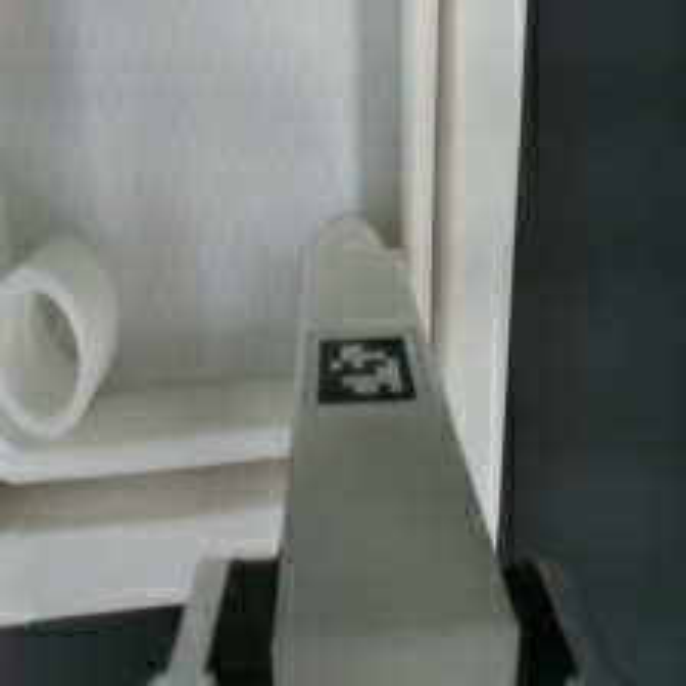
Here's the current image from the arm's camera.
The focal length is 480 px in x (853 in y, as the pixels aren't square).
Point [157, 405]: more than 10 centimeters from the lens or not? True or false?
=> true
